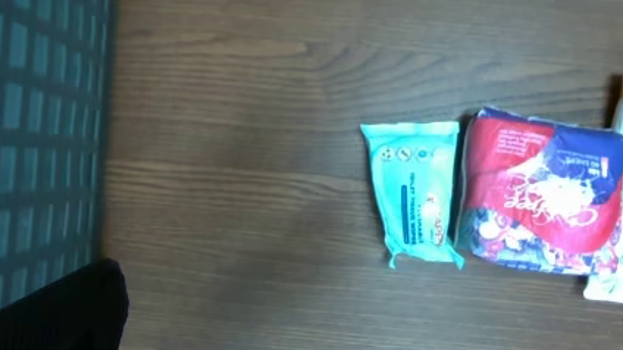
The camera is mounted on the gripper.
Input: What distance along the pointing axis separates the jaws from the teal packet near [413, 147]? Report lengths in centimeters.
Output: Close to 29.6 centimeters.
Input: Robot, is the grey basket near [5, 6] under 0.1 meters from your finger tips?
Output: nope
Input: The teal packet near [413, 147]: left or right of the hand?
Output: The answer is right.
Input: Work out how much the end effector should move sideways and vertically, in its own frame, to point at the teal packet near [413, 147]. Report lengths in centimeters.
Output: You'd move 4.0 centimeters right and 13.6 centimeters down.
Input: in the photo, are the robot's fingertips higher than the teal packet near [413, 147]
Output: Nope.
